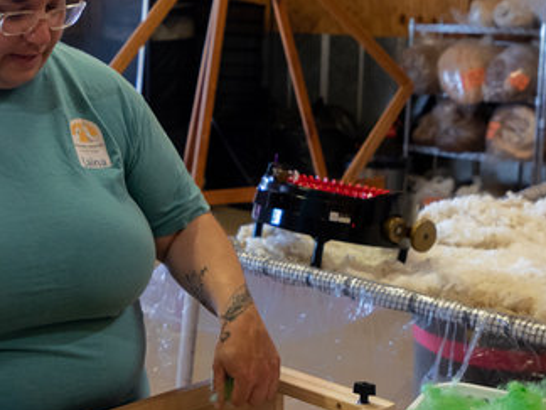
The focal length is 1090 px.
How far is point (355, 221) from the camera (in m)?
2.096
